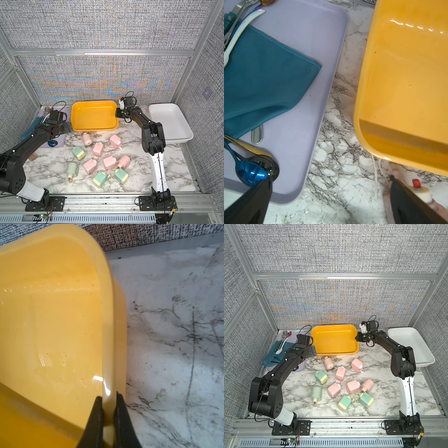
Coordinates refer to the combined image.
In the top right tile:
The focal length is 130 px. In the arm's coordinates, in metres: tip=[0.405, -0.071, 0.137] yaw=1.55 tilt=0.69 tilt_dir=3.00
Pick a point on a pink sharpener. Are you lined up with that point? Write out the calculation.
Pink sharpener: at (425, 195)
Going straight down, the gripper lands at: (319, 160)
Gap right in the picture ≈ 0.131 m
Gap up in the picture ≈ -0.031 m
Picture right, in the arm's axes = (cos(yaw), sin(yaw)) = (cos(1.55), sin(1.55)) = (0.021, 1.000)
Picture up, in the arm's axes = (-sin(yaw), cos(yaw)) = (-1.000, 0.021)
Move = gap right * picture right + gap up * picture up = 0.131 * (0.021, 1.000) + (-0.031) * (-1.000, 0.021) = (0.034, 0.130) m
New position = tip + move = (0.405, -0.071) + (0.034, 0.130) = (0.439, 0.059) m
Length of the move = sqrt(0.034^2 + 0.130^2) = 0.134 m
Lined up (within 0.02 m)? 0.134 >= 0.02, so no
